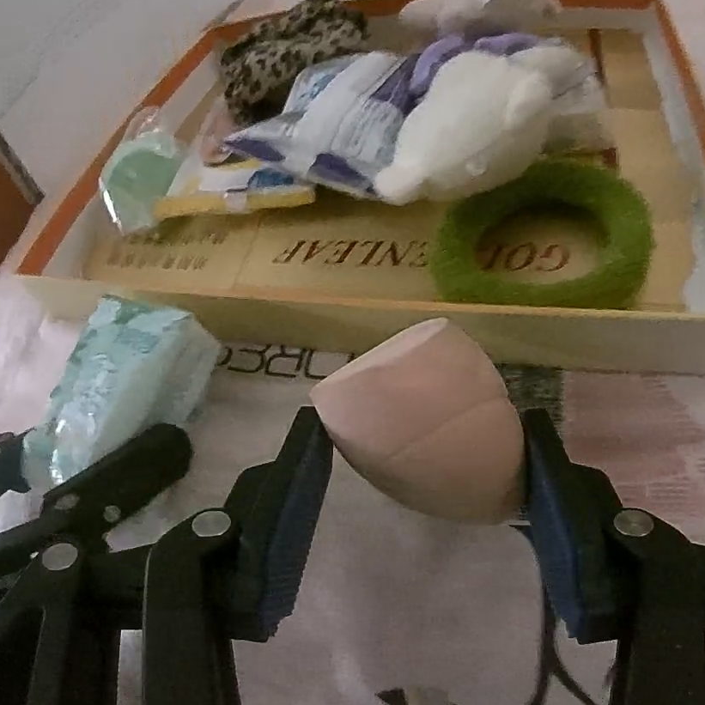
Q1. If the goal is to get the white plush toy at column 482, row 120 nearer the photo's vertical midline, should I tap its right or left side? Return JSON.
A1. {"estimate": "right"}

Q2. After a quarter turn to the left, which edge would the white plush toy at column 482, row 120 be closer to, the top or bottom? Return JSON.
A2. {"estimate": "top"}

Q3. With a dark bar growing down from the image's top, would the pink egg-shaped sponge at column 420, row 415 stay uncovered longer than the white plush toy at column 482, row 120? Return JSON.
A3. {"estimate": "yes"}

